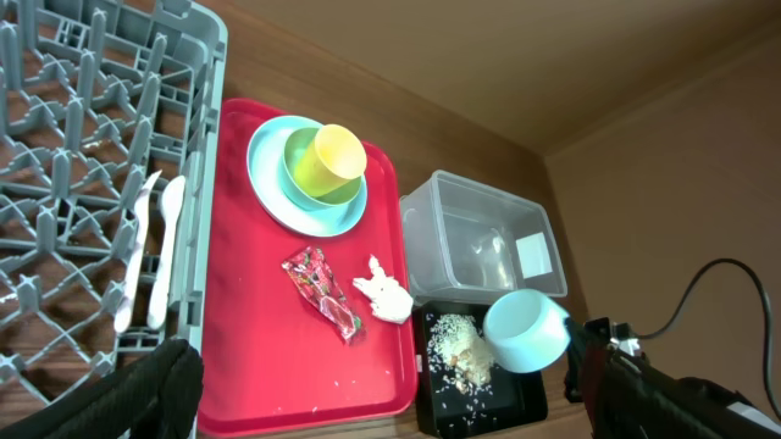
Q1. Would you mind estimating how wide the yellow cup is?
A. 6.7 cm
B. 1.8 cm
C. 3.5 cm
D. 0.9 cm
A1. A

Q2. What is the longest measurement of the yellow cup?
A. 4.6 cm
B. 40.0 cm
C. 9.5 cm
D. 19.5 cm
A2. C

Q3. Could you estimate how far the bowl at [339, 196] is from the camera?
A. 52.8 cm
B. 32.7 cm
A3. A

